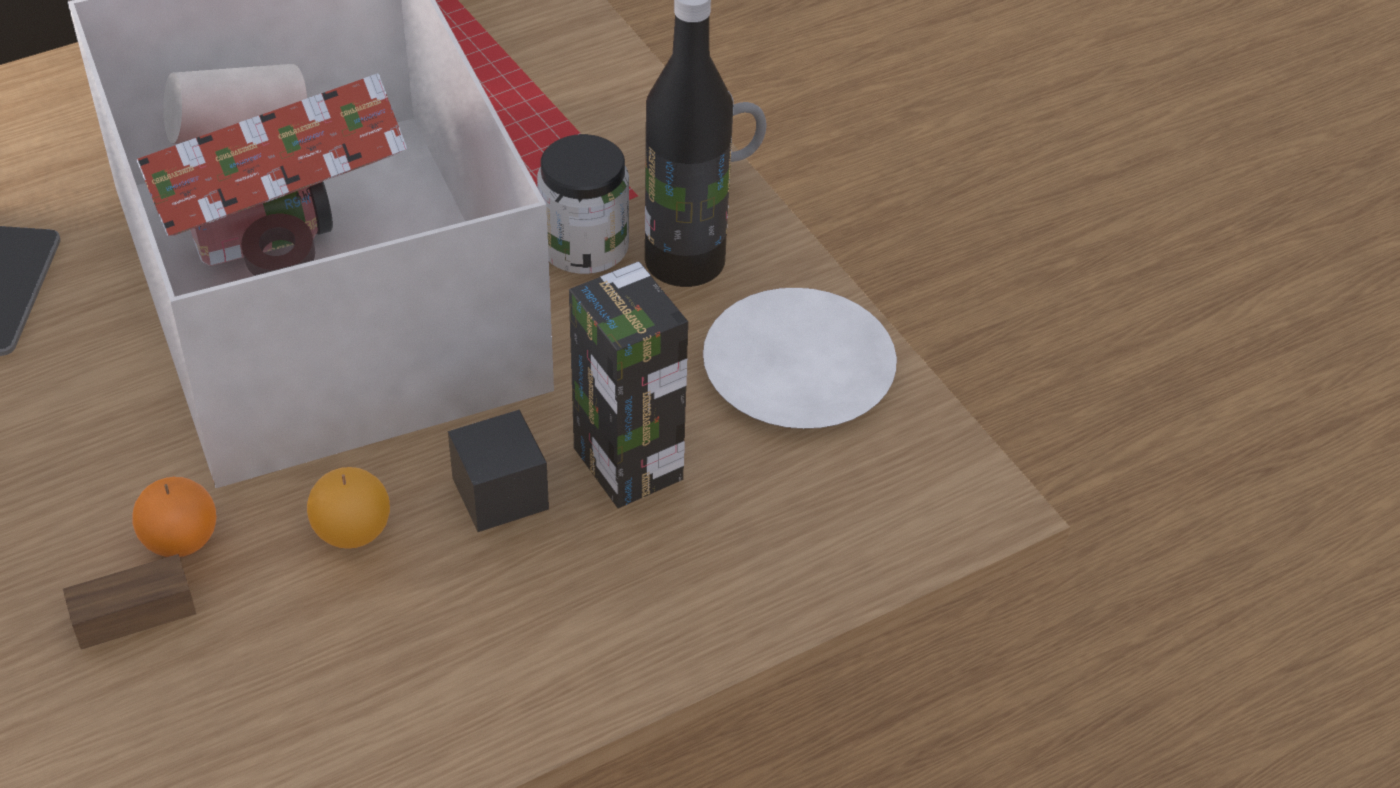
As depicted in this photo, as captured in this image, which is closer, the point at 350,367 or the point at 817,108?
the point at 350,367

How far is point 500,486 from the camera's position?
1583 mm

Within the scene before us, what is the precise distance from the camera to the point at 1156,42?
3170mm

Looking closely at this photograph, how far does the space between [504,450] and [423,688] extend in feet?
0.676

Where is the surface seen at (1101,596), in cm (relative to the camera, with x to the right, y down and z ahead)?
(49.5, 24.9, 241.5)

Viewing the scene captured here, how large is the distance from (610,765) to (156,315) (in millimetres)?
781

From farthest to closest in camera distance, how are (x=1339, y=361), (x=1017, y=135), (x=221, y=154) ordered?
(x=1017, y=135)
(x=1339, y=361)
(x=221, y=154)

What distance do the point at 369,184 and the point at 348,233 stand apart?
7.1 centimetres

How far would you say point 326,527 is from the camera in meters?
1.562

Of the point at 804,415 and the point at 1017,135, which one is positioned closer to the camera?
the point at 804,415

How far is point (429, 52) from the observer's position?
1800mm

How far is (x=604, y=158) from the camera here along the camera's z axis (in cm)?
176.9

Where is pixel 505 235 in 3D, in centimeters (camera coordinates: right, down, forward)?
(-15.5, -12.7, 156.6)

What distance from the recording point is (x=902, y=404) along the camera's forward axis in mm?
1723

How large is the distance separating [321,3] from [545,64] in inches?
11.18

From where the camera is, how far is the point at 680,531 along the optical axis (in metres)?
1.620

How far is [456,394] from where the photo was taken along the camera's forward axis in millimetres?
1675

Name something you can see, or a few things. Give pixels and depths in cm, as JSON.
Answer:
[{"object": "bottle", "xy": [688, 157], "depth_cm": 169.8}, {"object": "box", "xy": [272, 155], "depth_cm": 157.4}]
